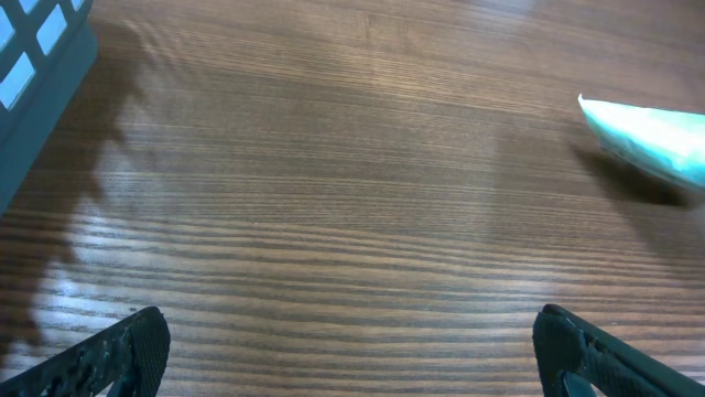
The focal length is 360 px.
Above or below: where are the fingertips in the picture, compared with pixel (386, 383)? In the picture, the fingertips are above pixel (386, 383).
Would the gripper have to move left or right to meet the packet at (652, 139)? I'm going with right.
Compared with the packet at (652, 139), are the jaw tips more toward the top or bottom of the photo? The jaw tips are nearer the bottom of the photo than the packet at (652, 139).
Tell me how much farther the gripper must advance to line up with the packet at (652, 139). 16.7 cm.
